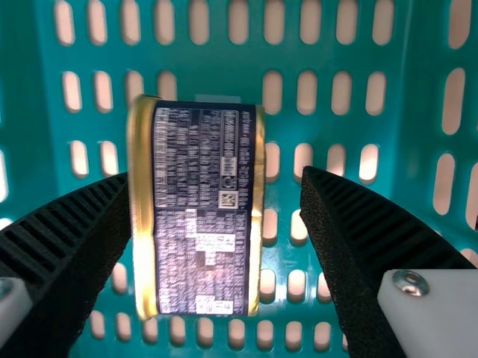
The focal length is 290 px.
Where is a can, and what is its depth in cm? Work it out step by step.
Pixel: (202, 209)
Opposite edges: (195, 102), (195, 314)
Size in pixels = 314 − 102 = 212 px
Actual size ≈ 8.9 cm
Depth = focal length × actual size / size in pixels = 290 × 8.9 / 212 = 12.2 cm
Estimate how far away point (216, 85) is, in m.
0.157
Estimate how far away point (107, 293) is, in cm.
18.6
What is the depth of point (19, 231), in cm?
8.6
